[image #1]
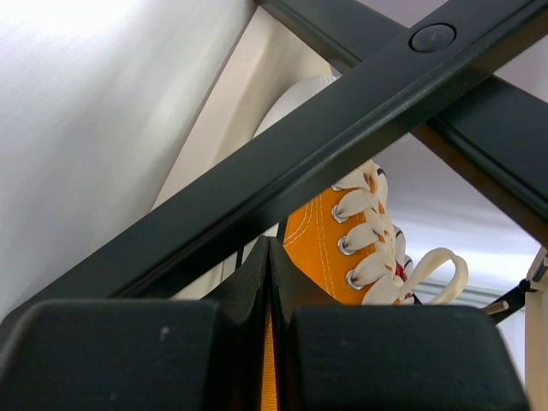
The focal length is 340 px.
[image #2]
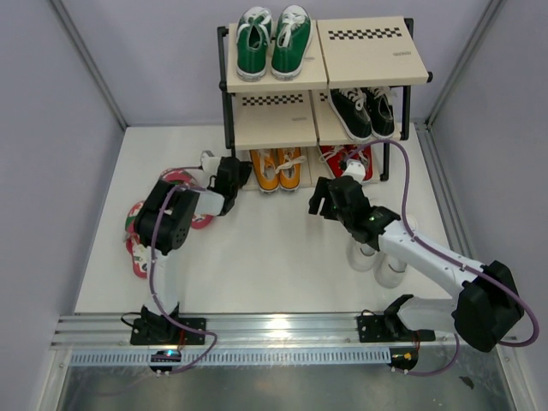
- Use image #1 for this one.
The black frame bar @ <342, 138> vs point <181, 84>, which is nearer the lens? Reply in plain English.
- For the black frame bar @ <342, 138> versus point <181, 84>, closer to the camera is the black frame bar @ <342, 138>.
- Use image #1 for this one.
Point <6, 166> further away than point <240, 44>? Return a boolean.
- False
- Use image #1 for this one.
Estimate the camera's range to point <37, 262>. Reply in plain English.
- The distance from the camera to point <37, 262> is 11.4cm.
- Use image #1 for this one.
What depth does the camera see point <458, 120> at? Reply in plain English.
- The depth of point <458, 120> is 9.2cm.
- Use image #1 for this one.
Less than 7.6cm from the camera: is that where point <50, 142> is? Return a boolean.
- False
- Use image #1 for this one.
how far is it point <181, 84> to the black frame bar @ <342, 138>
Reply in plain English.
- The real-world distance between point <181, 84> and the black frame bar @ <342, 138> is approximately 10.8cm.
